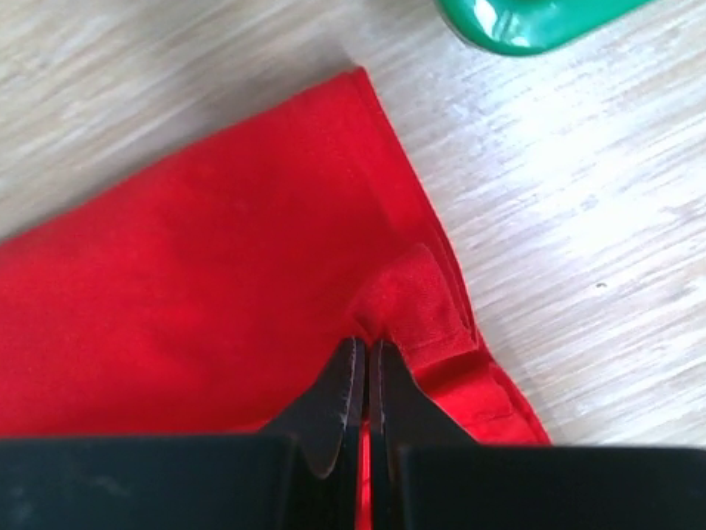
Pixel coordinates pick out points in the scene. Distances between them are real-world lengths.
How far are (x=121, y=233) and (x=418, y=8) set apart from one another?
118 millimetres

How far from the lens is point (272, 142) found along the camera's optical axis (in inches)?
7.24

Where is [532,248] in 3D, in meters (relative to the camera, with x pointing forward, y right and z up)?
(0.206, 0.065, 0.006)

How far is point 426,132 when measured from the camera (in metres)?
0.188

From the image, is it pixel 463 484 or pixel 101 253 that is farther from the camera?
pixel 101 253

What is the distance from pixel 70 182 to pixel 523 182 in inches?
5.90

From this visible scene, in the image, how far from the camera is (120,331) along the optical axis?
21.0 cm

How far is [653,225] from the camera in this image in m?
0.203

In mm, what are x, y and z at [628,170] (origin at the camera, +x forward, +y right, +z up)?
(195, 95, 32)

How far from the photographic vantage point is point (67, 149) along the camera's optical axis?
187 millimetres

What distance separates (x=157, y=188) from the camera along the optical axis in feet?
0.619

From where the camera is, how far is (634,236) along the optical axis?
20.5cm

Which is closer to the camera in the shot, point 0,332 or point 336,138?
point 336,138

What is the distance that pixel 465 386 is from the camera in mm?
217

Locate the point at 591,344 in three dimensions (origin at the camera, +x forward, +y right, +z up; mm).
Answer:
(223, 94, -31)

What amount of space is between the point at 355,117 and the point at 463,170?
41 mm

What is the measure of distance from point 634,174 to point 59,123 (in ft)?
0.619

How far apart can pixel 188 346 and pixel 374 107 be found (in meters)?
0.108

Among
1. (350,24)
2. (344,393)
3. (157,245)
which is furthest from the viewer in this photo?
(157,245)

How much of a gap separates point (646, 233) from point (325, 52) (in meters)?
0.129

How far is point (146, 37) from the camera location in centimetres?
17.5

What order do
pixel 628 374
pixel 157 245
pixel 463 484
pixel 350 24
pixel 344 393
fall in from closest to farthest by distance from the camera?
pixel 463 484, pixel 344 393, pixel 350 24, pixel 157 245, pixel 628 374
